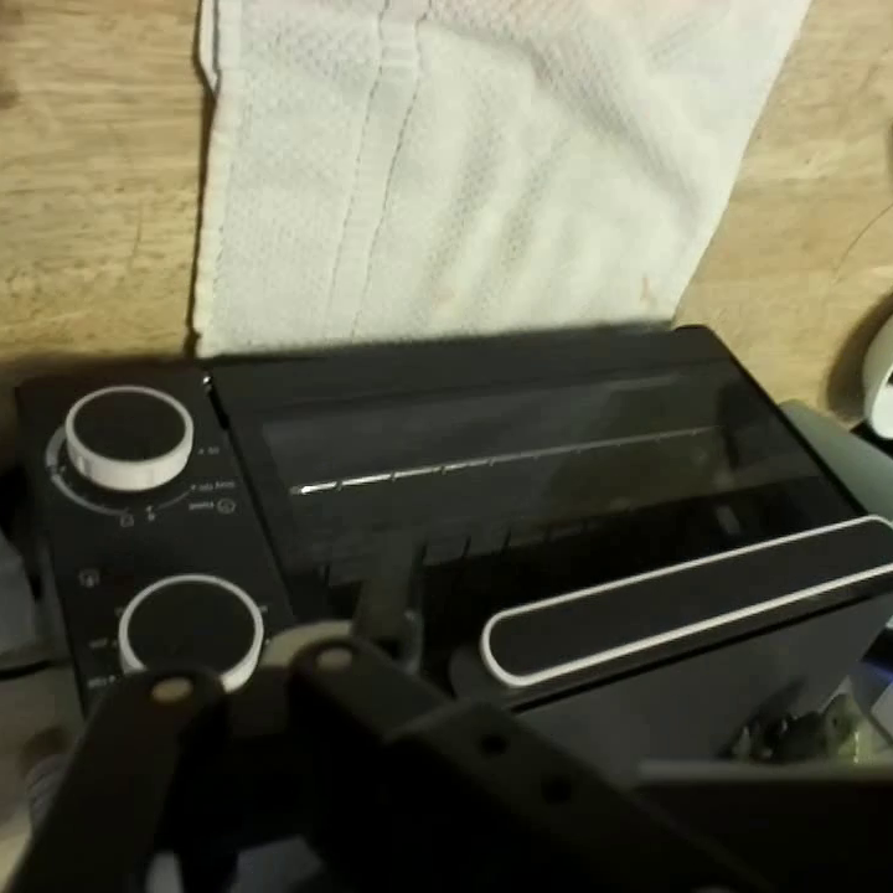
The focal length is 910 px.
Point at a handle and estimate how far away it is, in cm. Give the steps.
Pixel: (697, 600)
Edge pixels: (683, 563), (701, 633)
Size in pixels = sqrt((701 - 683)**2 + (633 - 563)**2) = 72 px
True size ~ 2.9 cm
Distance = focal length * true size / size in pixels = 910 * 2.9 / 72 = 36.7 cm
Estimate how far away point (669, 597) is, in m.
0.359
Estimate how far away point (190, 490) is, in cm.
33.9
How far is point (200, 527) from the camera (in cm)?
32.9
